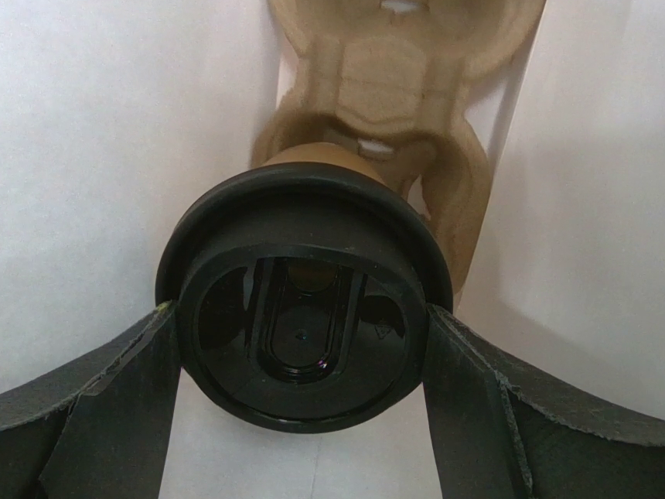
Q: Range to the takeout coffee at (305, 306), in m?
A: approximately 0.140m
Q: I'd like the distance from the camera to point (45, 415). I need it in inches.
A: approximately 2.6in
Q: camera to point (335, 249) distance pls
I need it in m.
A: approximately 0.119m
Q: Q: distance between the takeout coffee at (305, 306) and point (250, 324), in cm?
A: approximately 1.6cm
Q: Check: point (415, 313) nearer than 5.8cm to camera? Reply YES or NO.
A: NO
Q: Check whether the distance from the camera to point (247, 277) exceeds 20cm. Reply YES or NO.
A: NO
